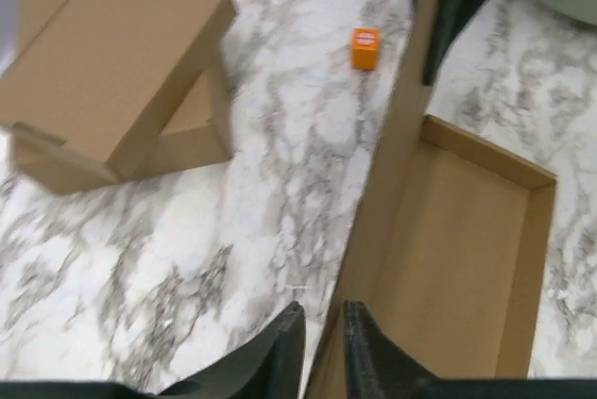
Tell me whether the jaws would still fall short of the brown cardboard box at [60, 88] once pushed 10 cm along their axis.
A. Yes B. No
A.
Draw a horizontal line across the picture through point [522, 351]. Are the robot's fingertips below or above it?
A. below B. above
B.
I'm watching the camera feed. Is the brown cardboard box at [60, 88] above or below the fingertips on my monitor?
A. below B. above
B.
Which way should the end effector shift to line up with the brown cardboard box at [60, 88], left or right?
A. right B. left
B.
